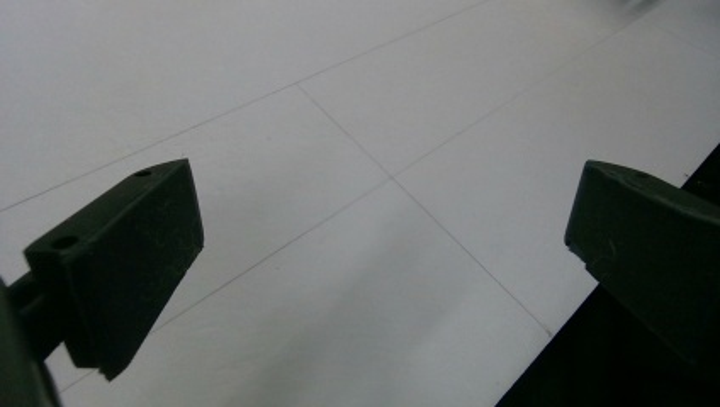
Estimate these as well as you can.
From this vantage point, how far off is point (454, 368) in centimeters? About 15.2 cm
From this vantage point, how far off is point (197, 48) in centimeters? About 24.6 cm
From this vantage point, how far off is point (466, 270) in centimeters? About 17.7 cm
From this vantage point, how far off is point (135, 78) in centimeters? About 22.5 cm
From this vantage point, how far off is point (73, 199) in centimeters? About 17.6 cm
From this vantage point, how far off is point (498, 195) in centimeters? About 20.4 cm
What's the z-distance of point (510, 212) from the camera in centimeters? About 19.9 cm
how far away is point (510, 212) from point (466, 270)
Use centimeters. About 4.6 cm
